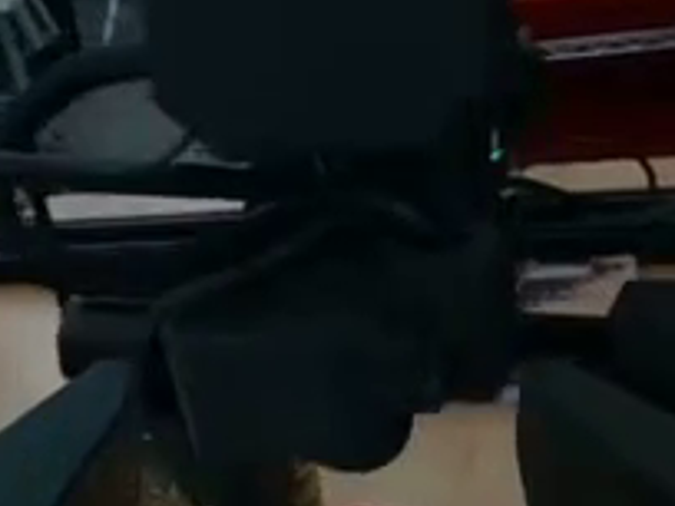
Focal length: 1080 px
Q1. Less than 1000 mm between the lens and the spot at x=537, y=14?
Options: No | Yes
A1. No

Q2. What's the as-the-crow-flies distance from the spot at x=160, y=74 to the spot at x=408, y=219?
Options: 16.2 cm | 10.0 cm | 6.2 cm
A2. 6.2 cm

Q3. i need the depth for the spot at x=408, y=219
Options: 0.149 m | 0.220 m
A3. 0.220 m

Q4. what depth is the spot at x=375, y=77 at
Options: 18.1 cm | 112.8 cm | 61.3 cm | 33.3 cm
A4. 18.1 cm

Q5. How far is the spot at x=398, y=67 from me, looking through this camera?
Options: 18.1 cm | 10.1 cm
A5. 18.1 cm

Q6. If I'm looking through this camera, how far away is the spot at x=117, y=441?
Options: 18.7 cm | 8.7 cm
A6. 8.7 cm

